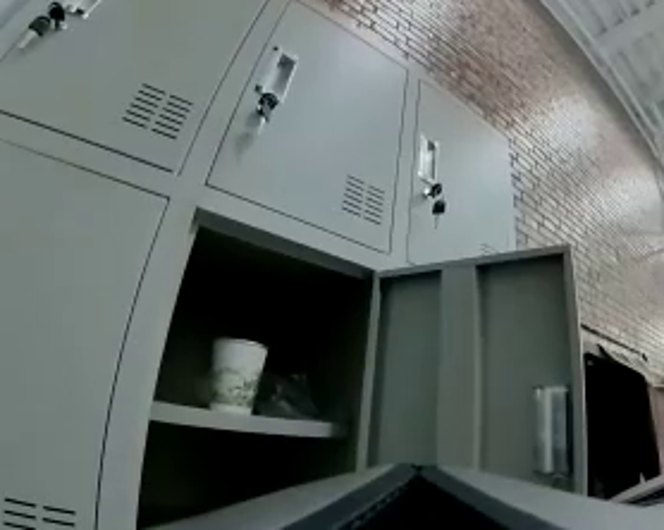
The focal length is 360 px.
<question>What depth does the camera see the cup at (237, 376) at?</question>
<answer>Approximately 43.3 cm.</answer>
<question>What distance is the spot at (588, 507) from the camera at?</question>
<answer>I'd estimate 5.7 cm.</answer>
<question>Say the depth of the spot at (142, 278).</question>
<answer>Depth: 35.7 cm.</answer>
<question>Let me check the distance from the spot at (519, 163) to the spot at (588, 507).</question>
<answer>194.4 cm or so.</answer>
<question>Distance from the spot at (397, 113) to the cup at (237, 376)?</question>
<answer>My estimate is 50.1 cm.</answer>
